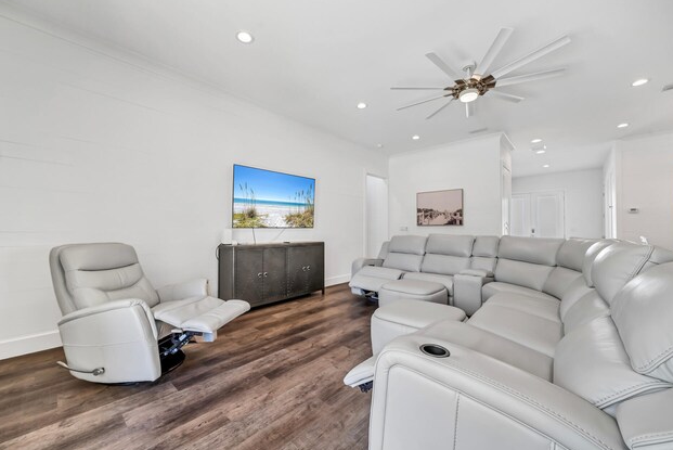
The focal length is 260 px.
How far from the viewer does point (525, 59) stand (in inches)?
84.9

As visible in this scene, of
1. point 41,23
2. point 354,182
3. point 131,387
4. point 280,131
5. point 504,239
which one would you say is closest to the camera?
point 131,387

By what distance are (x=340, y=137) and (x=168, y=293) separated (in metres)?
3.89

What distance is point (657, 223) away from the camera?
4.51m

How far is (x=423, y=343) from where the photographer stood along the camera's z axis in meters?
0.99

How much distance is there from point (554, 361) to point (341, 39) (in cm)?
280

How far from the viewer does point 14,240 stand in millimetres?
2159

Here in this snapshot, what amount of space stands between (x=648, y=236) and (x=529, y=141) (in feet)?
8.59

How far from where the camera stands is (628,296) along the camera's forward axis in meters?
0.97

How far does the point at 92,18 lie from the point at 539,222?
10.3 meters

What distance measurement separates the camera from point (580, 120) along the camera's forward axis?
13.6 feet

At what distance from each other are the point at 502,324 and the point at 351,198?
3.92 meters

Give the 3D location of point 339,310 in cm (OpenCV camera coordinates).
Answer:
(5, 111, 337)

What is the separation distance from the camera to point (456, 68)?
9.30 feet

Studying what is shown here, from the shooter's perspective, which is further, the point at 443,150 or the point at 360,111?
the point at 443,150

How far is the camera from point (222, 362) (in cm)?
207

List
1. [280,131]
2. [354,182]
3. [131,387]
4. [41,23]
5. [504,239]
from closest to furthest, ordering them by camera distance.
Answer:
[131,387] → [41,23] → [504,239] → [280,131] → [354,182]

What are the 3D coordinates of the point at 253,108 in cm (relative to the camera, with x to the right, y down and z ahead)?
(-119, -166, 373)

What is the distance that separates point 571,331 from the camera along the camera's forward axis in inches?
49.4

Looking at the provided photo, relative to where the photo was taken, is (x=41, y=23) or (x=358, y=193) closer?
(x=41, y=23)

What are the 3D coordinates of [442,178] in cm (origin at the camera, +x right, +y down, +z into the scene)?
(224, -98, 543)

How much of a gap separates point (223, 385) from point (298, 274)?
2.13 metres
